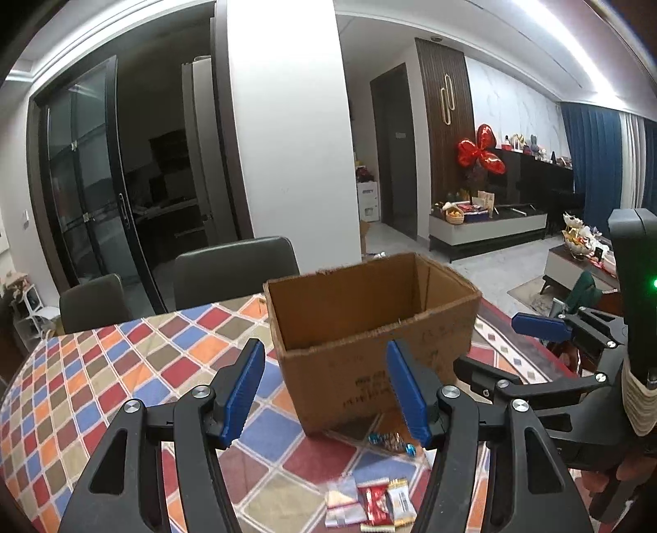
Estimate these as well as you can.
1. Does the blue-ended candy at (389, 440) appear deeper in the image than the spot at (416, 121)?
No.
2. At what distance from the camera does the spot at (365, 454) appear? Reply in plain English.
Estimated at 0.8 ft.
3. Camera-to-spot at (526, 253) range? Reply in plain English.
7.1 ft from the camera.
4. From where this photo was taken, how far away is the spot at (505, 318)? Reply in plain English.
About 1.3 ft from the camera.
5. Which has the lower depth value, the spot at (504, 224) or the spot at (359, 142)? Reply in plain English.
The spot at (504, 224) is in front.
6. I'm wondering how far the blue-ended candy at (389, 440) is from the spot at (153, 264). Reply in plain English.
Roughly 11.1 ft in a straight line.
